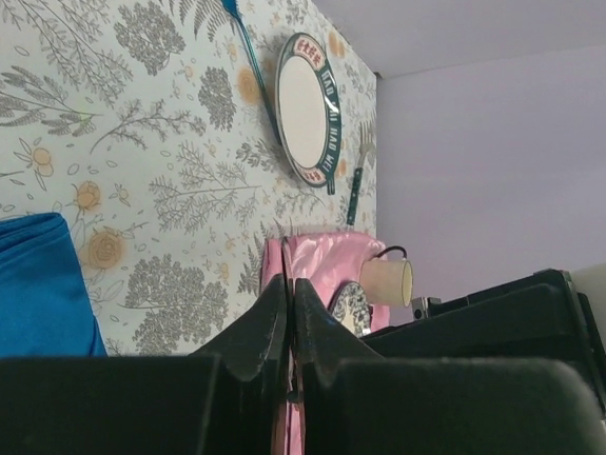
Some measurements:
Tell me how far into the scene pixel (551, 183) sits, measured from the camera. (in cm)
about 80.4 centimetres
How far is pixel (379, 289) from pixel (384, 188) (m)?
about 0.271 metres
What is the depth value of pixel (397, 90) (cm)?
about 94.1 centimetres
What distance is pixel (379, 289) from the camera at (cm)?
about 76.9 centimetres
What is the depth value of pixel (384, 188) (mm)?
about 943 millimetres
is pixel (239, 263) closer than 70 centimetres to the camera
yes
